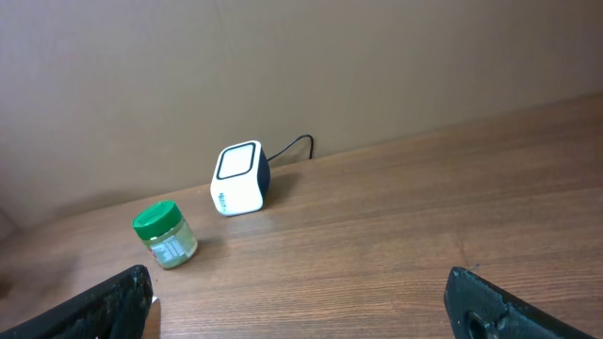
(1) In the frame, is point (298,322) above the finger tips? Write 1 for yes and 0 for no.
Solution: 0
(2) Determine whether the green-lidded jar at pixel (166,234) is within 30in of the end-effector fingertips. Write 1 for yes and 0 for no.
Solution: 1
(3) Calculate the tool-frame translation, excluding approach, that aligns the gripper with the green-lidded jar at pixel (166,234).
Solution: left 7.5in, down 7.6in
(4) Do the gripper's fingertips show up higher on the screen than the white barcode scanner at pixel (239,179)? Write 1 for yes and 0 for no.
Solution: 0
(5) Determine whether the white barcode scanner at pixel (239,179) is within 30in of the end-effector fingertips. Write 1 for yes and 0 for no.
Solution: 1
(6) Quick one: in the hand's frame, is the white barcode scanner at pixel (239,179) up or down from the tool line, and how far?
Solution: down 6.3in
